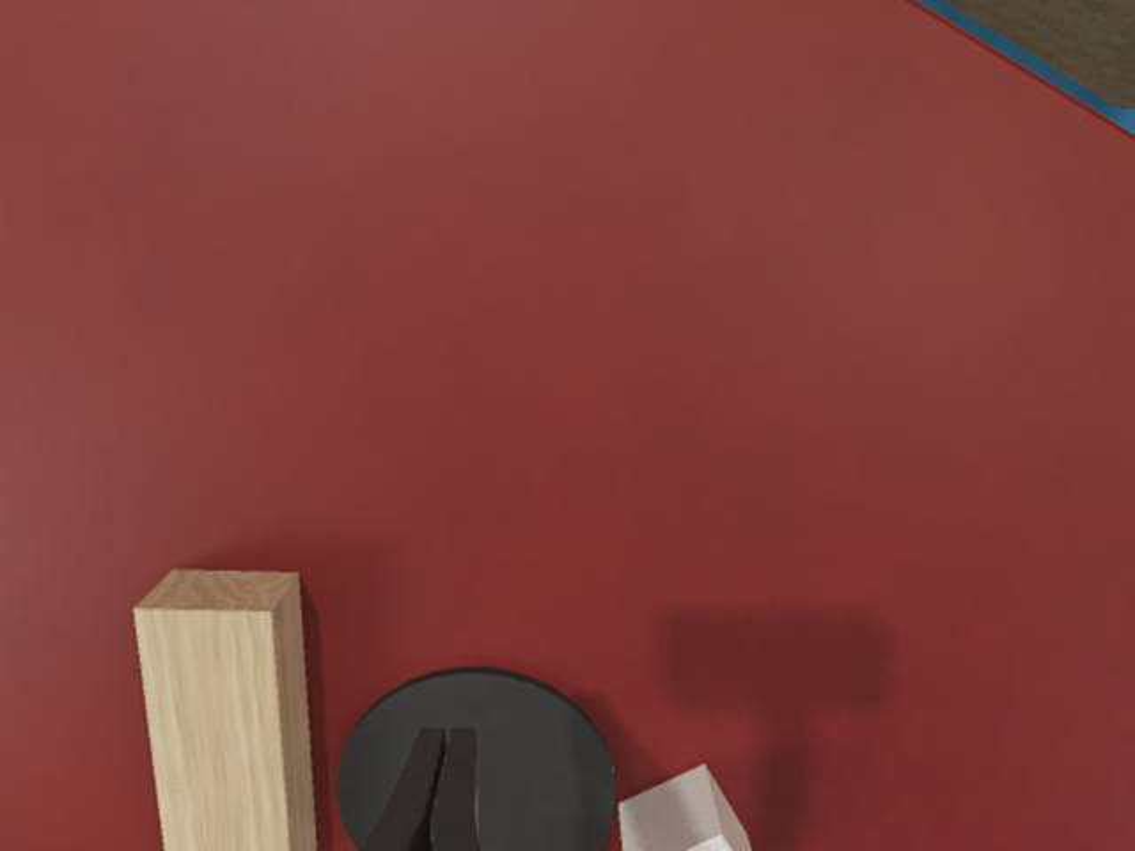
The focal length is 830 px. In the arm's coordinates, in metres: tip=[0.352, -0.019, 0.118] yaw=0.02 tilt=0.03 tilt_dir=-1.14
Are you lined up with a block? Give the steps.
Block: pixel (227, 710)
Spot straight below the gripper: (498, 519)
Offset right in the picture ≈ -0.074 m
Offset up in the picture ≈ -0.047 m
Picture right, in the arm's axes = (cos(yaw), sin(yaw)) = (cos(0.02), sin(0.02)) = (1.000, 0.020)
Picture up, in the arm's axes = (-sin(yaw), cos(yaw)) = (-0.020, 1.000)
Move = offset right × picture right + offset up × picture up = -0.074 × (1.000, 0.020) + (-0.047) × (-0.020, 1.000) = (-0.073, -0.048) m
New position = tip + move = (0.352, -0.019) + (-0.073, -0.048) = (0.279, -0.067) m
Length of the move = √((-0.073)² + (-0.048)²) = 0.087 m
Lined up (within 0.02 m)? 0.087 ≥ 0.02, so no
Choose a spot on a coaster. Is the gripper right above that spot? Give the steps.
Coaster: pixel (520, 757)
Spot straight below the gripper: (498, 519)
Offset right in the picture ≈ 0.005 m
Offset up in the picture ≈ -0.078 m
Picture right, in the arm's axes = (cos(yaw), sin(yaw)) = (cos(0.02), sin(0.02)) = (1.000, 0.020)
Picture up, in the arm's axes = (-sin(yaw), cos(yaw)) = (-0.020, 1.000)
Move = offset right × picture right + offset up × picture up = 0.005 × (1.000, 0.020) + (-0.078) × (-0.020, 1.000) = (0.007, -0.078) m
New position = tip + move = (0.352, -0.019) + (0.007, -0.078) = (0.359, -0.097) m
Length of the move = √(0.007² + (-0.078)²) = 0.078 m
Lined up (within 0.02 m)? 0.078 ≥ 0.02, so no
